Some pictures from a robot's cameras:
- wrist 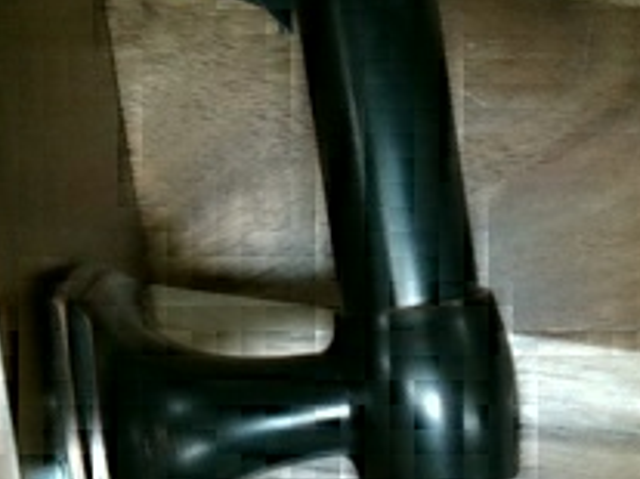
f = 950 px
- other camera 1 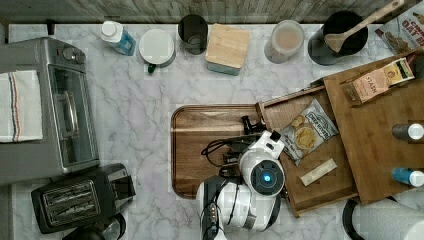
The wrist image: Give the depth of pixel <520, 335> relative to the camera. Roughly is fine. ~8in.
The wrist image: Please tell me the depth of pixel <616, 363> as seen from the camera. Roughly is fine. ~8in.
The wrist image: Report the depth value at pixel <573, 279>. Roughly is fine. ~8in.
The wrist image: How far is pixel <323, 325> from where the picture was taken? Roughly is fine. ~8in.
